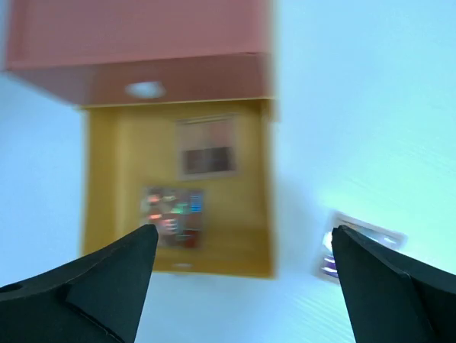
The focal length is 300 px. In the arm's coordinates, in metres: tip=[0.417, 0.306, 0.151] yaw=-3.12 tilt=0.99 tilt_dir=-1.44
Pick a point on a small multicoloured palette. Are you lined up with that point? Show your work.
Small multicoloured palette: pixel (173, 209)
Where the gripper would land if it went straight down: (270, 227)
Error right in the image ≈ -0.106 m
Error up in the image ≈ 0.020 m
Image right, in the arm's axes = (cos(yaw), sin(yaw)) = (cos(-3.12), sin(-3.12)) = (-1.000, -0.022)
Image up, in the arm's axes = (-sin(yaw), cos(yaw)) = (0.022, -1.000)
Move = error right · image right + error up · image up = -0.106 · (-1.000, -0.022) + 0.020 · (0.022, -1.000) = (0.106, -0.018) m
Target = tip + move = (0.417, 0.306) + (0.106, -0.018) = (0.523, 0.288) m
Distance to move = √(0.106² + (-0.018)²) = 0.108 m
Lined up (within 0.02 m)? 0.108 ≥ 0.02, so no
